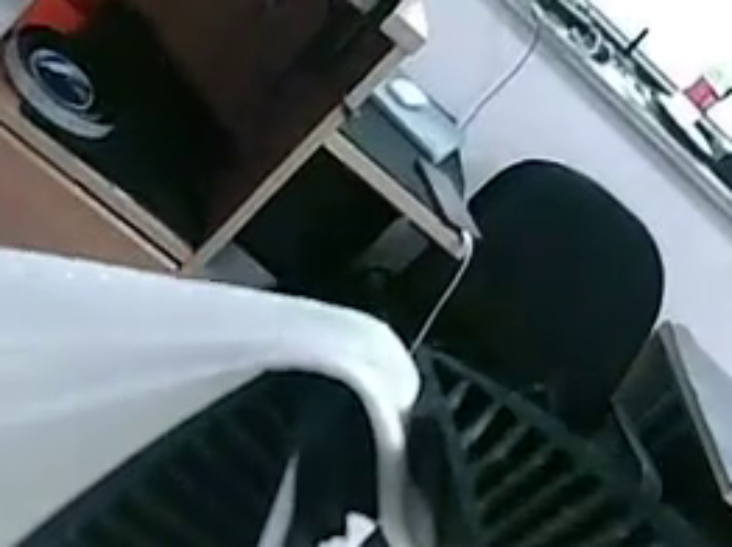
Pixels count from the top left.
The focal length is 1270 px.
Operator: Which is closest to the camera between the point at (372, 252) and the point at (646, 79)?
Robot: The point at (372, 252).
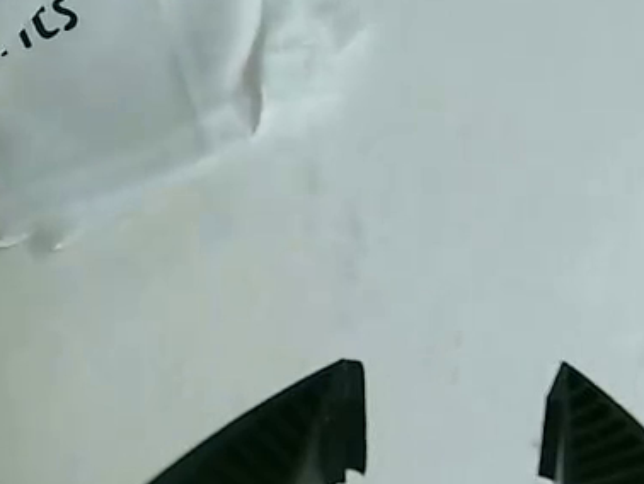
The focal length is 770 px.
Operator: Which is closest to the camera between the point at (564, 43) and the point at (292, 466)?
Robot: The point at (292, 466).
